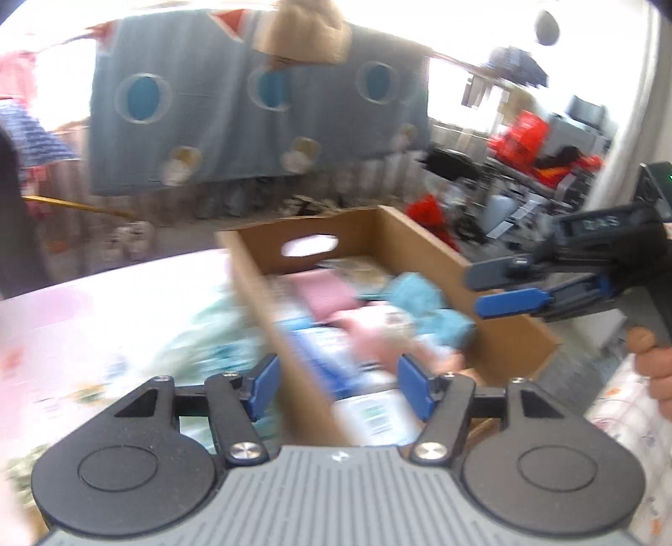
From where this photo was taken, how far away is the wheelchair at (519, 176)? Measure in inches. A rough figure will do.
It's 51 inches away.

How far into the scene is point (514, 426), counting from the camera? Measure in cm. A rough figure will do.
The depth is 6 centimetres.

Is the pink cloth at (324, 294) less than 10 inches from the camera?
no

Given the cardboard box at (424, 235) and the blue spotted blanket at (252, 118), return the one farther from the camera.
The blue spotted blanket is further.

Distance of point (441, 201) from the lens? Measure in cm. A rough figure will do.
Close to 172 centimetres.

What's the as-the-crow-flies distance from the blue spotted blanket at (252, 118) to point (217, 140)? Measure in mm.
Roughly 184 millimetres.

